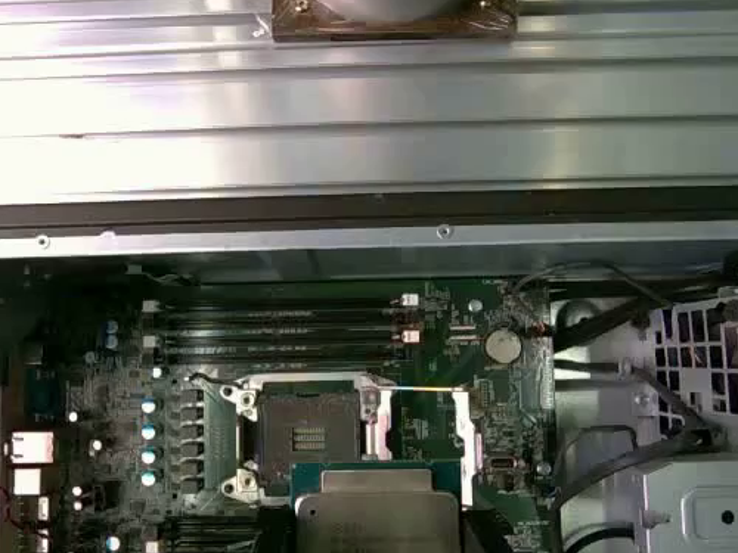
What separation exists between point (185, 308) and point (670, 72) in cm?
34.4

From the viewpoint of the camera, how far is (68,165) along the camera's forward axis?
0.378 m

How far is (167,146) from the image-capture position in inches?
15.03

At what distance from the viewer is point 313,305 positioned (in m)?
0.343

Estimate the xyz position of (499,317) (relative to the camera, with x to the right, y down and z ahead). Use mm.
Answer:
(77, 25, 346)

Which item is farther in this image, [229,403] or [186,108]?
[186,108]

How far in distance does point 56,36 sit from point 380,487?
38.9 cm

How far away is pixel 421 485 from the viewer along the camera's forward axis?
153 millimetres

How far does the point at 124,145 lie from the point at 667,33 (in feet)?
1.194

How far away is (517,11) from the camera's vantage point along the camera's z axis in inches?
15.55

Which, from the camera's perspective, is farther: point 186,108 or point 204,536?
point 186,108

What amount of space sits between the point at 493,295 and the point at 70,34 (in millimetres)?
330

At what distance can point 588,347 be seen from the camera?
1.190ft

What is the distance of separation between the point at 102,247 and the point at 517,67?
0.978 ft

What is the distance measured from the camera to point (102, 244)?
19.6cm

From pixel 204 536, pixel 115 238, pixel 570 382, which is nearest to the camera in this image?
pixel 115 238

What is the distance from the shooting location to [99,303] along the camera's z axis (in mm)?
339

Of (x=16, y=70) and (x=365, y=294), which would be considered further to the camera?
(x=16, y=70)

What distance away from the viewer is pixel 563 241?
201mm

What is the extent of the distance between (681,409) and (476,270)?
132 mm

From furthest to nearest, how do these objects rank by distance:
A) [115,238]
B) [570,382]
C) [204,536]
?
[570,382] > [204,536] > [115,238]

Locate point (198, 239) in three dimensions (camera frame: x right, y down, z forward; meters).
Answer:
(-0.058, -0.012, 0.197)

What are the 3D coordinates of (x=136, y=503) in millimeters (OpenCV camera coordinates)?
(-135, 132, 325)
